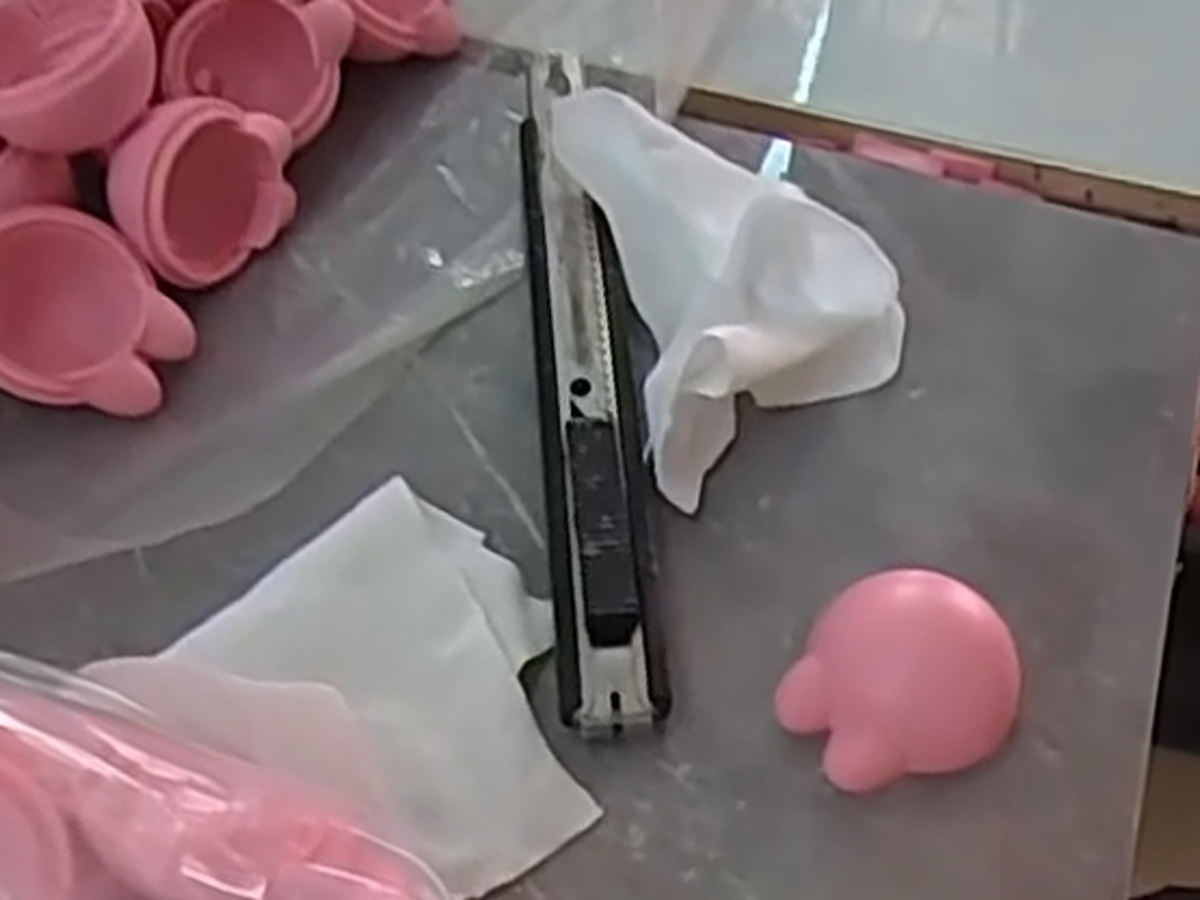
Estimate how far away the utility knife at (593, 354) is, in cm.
22.7
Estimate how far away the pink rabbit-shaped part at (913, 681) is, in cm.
19.8
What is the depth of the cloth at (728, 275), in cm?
23.0
